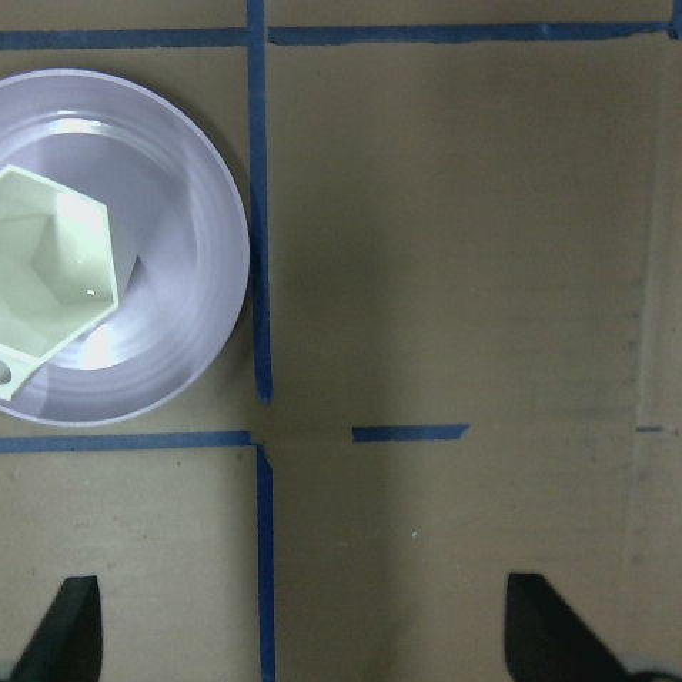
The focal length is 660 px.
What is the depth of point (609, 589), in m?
0.44
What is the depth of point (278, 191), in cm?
39.1
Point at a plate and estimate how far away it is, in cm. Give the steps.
Position in the image: (94, 131)
Edge pixels: (69, 70), (69, 424)
Apparent span = 424 − 70 = 354 px
Actual span ≈ 20.0 cm
Distance from the camera = focal length × actual span / apparent span = 660 × 20.0 / 354 = 37.3 cm
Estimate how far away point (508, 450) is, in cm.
42.1
